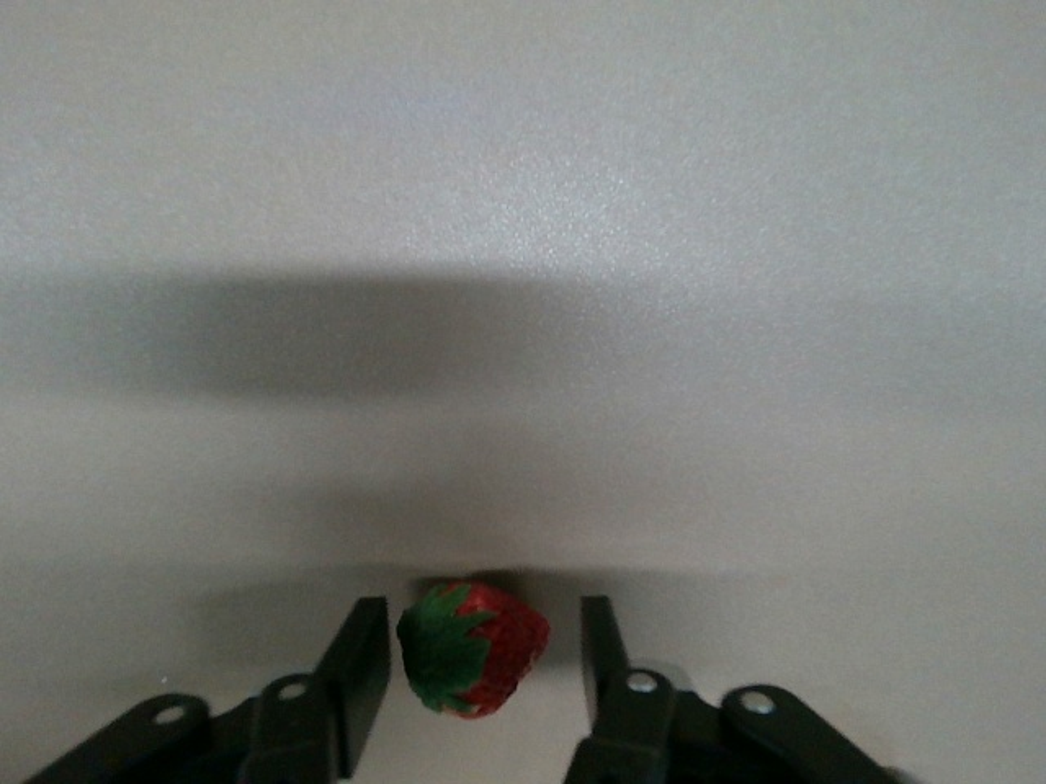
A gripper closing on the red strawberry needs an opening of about 3.2 cm.
